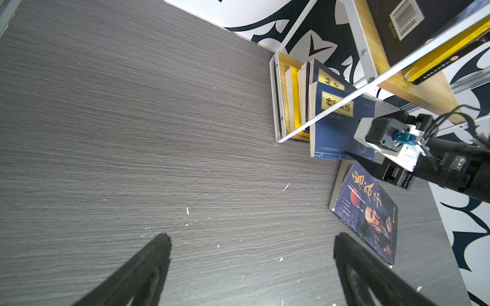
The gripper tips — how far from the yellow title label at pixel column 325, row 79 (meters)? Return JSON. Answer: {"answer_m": 0.347}
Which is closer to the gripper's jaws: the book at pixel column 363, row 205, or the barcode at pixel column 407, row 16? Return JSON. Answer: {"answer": "barcode"}
